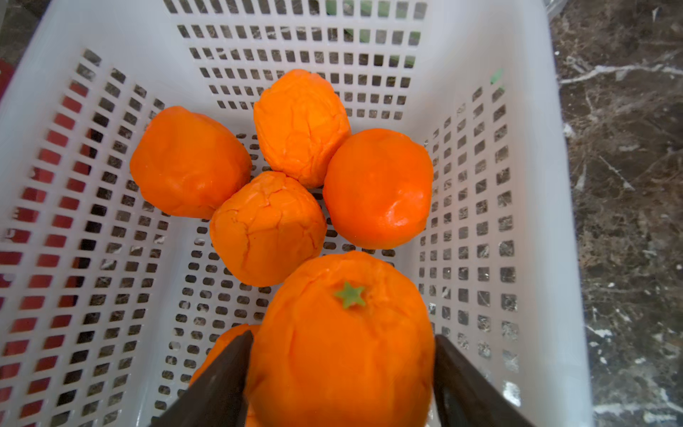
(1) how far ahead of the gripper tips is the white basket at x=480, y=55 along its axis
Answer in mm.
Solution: Roughly 98 millimeters.
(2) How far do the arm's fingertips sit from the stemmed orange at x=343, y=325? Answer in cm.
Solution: Close to 2.8 centimeters.
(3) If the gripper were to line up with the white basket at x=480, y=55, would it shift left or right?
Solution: Right, as far as I can tell.
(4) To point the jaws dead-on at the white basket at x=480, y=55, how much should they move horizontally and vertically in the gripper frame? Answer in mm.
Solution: The gripper should go 82 millimeters right and 101 millimeters up.
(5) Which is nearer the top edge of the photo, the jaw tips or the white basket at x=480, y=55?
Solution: The white basket at x=480, y=55 is nearer the top of the photo than the jaw tips.
